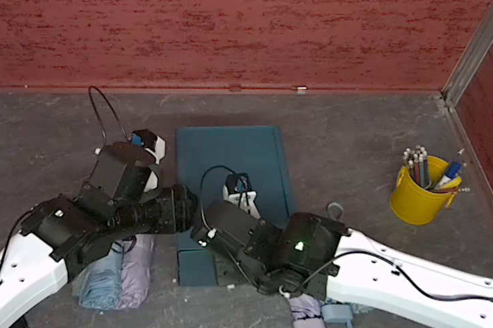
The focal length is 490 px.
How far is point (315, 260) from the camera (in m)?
0.496
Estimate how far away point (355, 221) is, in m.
0.998
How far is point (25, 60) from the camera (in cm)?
120.3
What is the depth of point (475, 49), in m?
1.142
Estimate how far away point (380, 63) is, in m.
1.201
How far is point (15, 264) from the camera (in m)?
0.493
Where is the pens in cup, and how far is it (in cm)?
(416, 157), 89.4 cm
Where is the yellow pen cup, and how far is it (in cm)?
(411, 202), 94.9 cm
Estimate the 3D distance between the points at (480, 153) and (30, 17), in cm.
109.4
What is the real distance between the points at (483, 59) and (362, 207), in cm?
47.4
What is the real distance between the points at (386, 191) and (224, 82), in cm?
47.1
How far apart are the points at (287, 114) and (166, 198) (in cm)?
60.2
